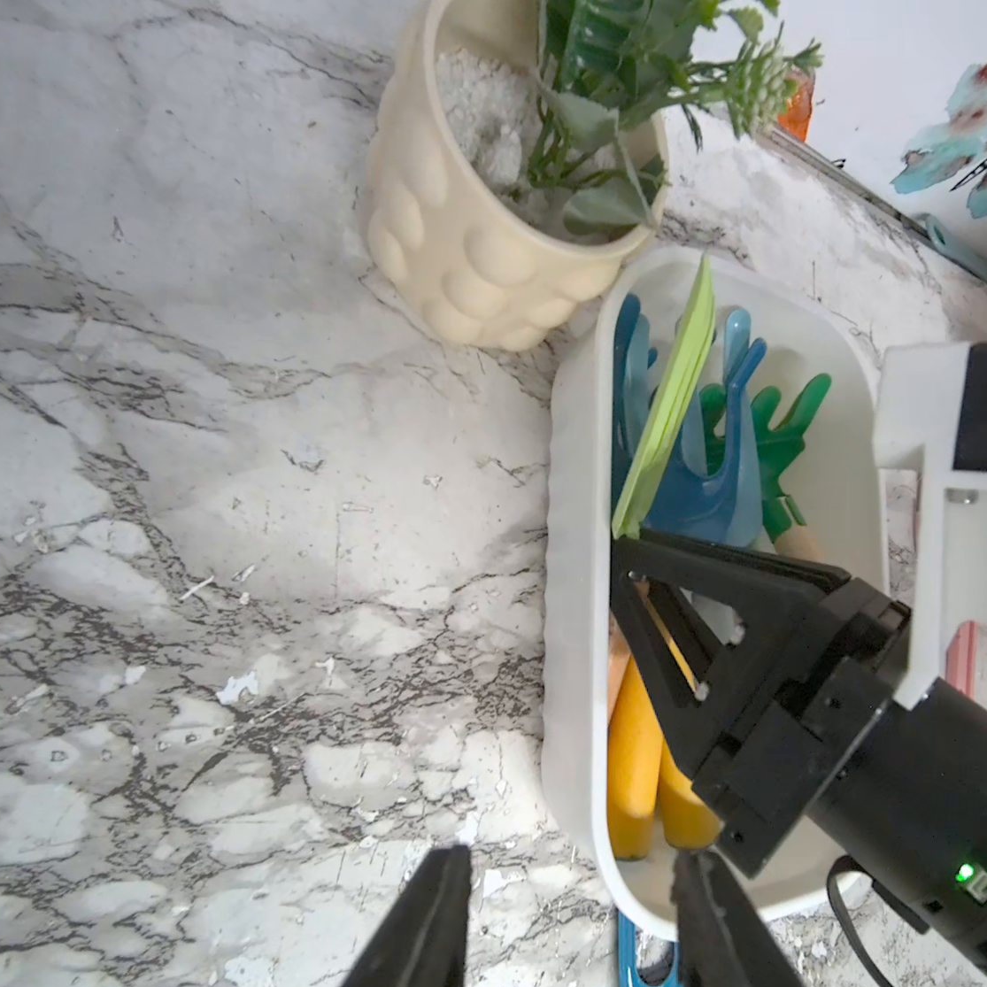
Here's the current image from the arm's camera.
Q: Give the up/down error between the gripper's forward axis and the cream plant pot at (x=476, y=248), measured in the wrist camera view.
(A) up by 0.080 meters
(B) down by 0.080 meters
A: (A) up by 0.080 meters
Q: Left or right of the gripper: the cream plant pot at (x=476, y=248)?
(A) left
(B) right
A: (A) left
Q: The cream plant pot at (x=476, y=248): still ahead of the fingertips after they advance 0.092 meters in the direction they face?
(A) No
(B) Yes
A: (B) Yes
